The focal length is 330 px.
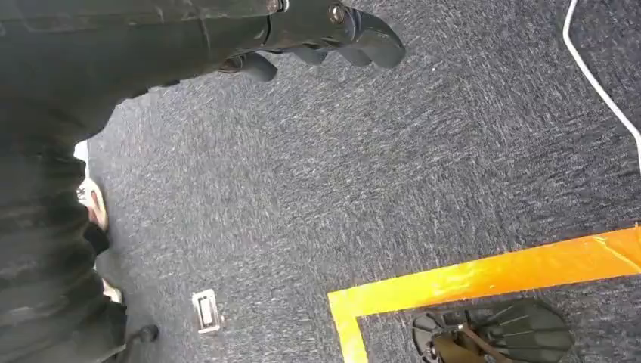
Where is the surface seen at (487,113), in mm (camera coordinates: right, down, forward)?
(274, -119, 545)

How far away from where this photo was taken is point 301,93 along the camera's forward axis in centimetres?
79.7

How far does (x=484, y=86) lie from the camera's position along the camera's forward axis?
55.1cm

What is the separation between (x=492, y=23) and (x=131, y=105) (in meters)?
1.357

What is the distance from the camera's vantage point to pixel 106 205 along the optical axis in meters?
1.437

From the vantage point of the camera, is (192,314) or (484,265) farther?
(192,314)

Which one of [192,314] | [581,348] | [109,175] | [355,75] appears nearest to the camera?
[581,348]

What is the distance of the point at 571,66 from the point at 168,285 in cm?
124.0

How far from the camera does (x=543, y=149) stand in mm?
494

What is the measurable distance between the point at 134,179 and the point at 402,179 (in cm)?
112.8

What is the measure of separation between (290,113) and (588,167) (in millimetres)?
607

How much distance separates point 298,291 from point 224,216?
1.088 feet

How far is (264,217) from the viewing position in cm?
85.3

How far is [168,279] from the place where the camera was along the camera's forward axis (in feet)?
3.680

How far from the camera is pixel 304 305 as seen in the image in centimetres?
76.9

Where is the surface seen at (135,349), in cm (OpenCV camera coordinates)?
(-71.8, 62.6, 120.8)

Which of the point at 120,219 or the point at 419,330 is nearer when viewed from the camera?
the point at 419,330

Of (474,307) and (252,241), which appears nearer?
(474,307)

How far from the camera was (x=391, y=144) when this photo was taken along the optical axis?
2.133 feet

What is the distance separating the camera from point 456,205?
0.567 metres

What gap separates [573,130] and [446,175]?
0.195 metres

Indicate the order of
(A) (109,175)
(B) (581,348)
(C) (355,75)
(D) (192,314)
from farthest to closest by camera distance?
(A) (109,175), (D) (192,314), (C) (355,75), (B) (581,348)

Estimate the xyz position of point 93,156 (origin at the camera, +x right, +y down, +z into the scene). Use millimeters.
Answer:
(-1138, -128, 1568)
